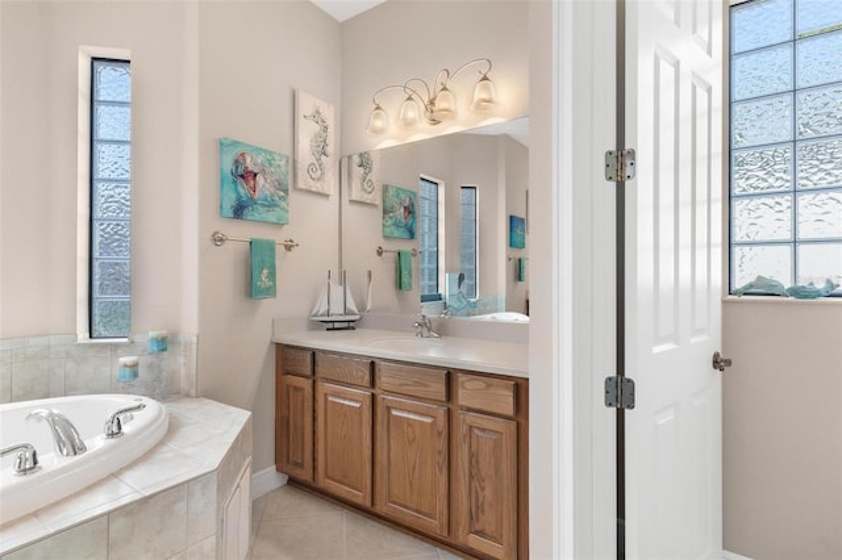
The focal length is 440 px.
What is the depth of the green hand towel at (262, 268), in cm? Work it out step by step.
Endpoints: (262, 238), (263, 299)
Actual size ≈ 33.6 cm
Size in the image = √((263 - 262)² + (299 - 238)²) = 61 px
Distance = focal length · actual size / size in the image = 440 · 33.6 / 61 = 242.4 cm
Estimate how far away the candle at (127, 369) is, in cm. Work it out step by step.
Endpoints: (128, 356), (128, 382)
Actual size ≈ 12.8 cm
Size in the image = 382 - 356 = 26 px
Distance = focal length · actual size / size in the image = 440 · 12.8 / 26 = 216.6 cm
